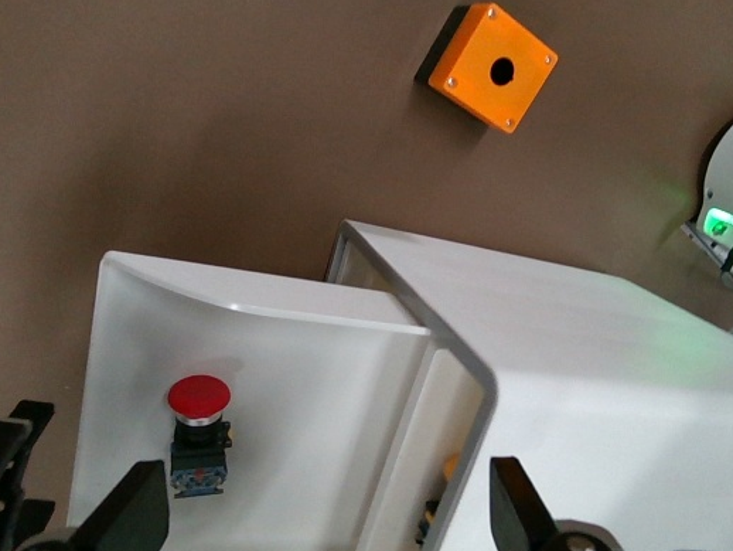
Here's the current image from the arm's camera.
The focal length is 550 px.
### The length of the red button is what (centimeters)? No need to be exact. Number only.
4

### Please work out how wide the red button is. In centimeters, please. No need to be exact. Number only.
3

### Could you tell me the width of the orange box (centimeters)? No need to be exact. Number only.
10

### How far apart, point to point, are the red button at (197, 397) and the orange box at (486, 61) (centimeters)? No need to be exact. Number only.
33

